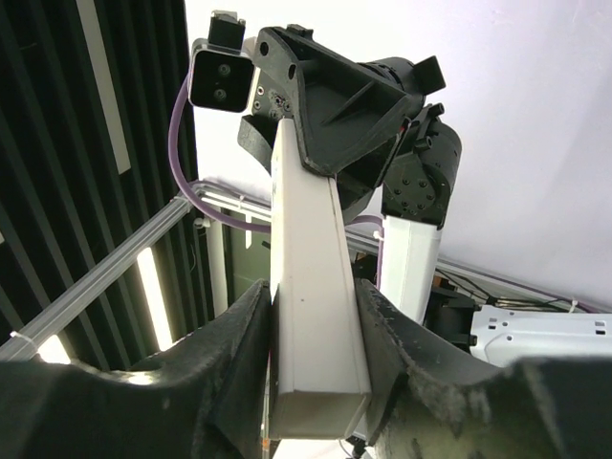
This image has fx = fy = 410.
### What's the depth to the point at [143, 91]? Answer in a sentence.
The distance between the lens and the point at [143, 91] is 2.32 m.

### How far from the camera would you say the point at [178, 311] is? Answer in a sentence.
In this image, the depth of the point at [178, 311] is roughly 3.52 m.

### Calculate the distance from the point at [391, 400] to the point at [143, 91]. Answer in a sentence.
The 3D distance between the point at [391, 400] and the point at [143, 91] comes to 2.56 m.

### What distance separates the point at [66, 203] from the camera? Answer in a sentence.
Relative to the camera, the point at [66, 203] sits at a depth of 2.14 m.

### Depth-wise, which is further back, the point at [391, 400] or the point at [73, 174]? Answer in a sentence.
Measured from the camera, the farther of the point at [391, 400] and the point at [73, 174] is the point at [73, 174].

